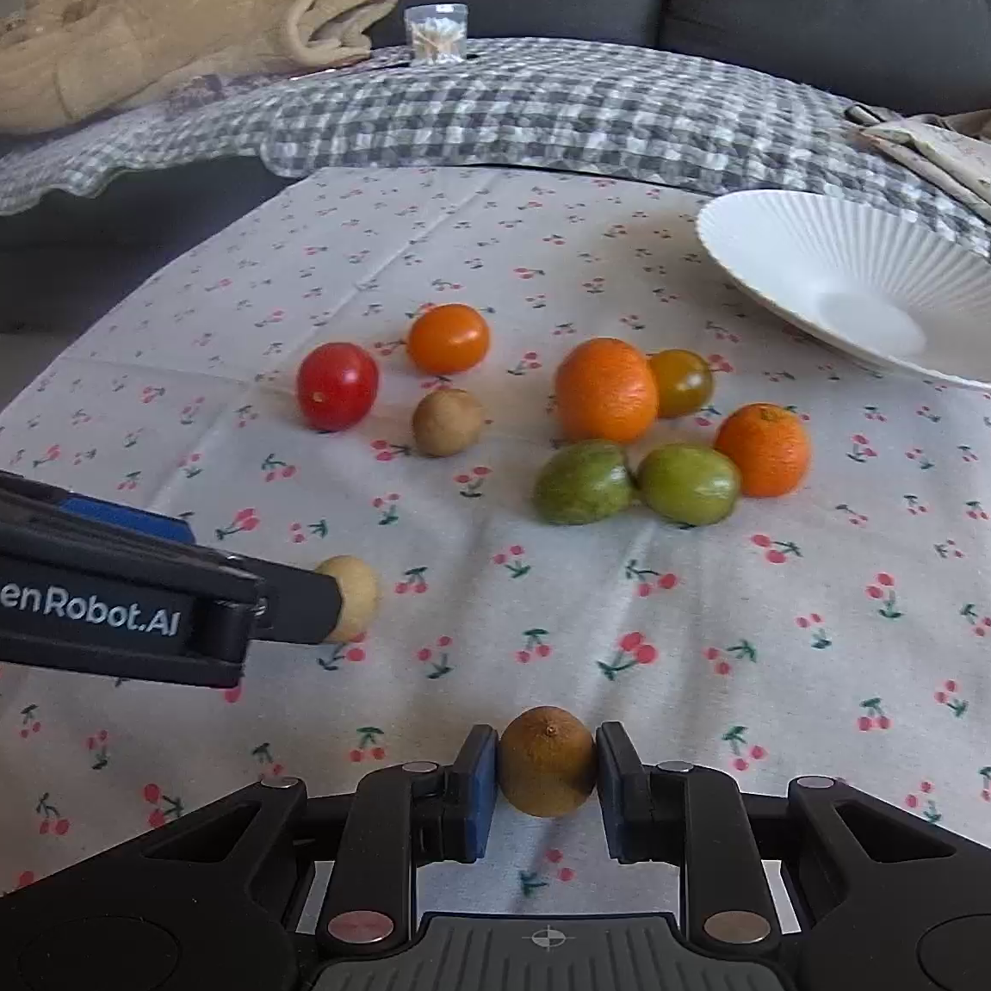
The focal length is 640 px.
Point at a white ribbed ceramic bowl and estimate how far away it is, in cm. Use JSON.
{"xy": [862, 279], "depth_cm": 32.9}
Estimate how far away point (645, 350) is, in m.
0.29
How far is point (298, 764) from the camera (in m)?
0.17
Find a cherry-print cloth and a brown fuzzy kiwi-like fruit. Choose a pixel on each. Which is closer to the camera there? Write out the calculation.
Cherry-print cloth: at (981, 621), depth ≈ 19.6 cm
Brown fuzzy kiwi-like fruit: at (547, 752), depth ≈ 12.7 cm
Compare the depths: 12.7 < 19.6
Answer: brown fuzzy kiwi-like fruit
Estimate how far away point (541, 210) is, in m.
0.39
